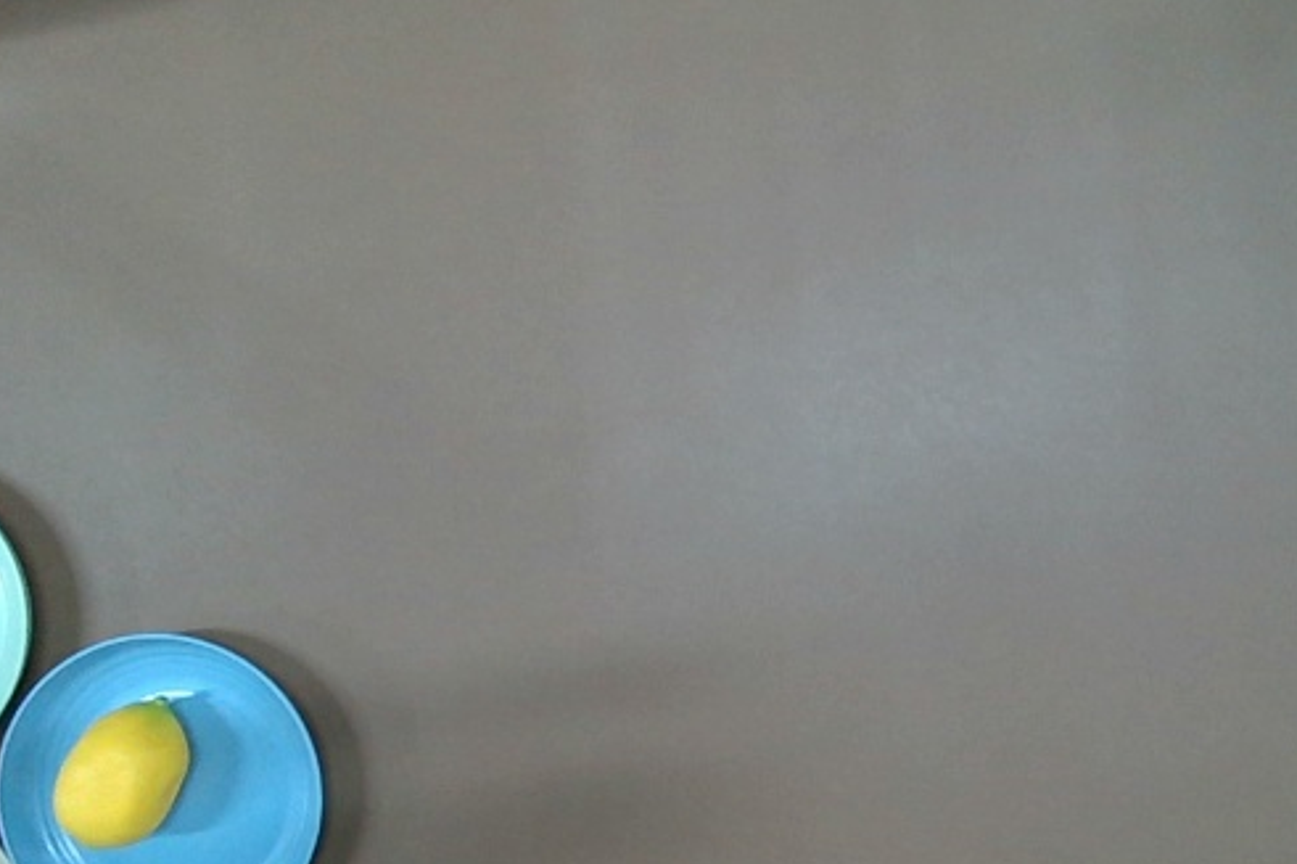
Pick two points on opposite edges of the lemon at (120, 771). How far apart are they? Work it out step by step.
Actual span ≈ 6.6 cm
Edges: (83, 735), (166, 817)
Span in the image = sqrt((166 - 83)^2 + (817 - 735)^2) = 117 px
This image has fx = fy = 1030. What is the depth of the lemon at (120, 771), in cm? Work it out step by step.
Depth = focal length * actual span / span in the image = 1030 * 6.6 / 117 = 58.1 cm
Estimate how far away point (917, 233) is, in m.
0.621
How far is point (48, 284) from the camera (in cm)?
62.5
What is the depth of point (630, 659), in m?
0.633
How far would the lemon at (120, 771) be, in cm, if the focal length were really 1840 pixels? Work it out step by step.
Depth = focal length * actual span / span in the image = 1840 * 6.6 / 117 = 103.8 cm
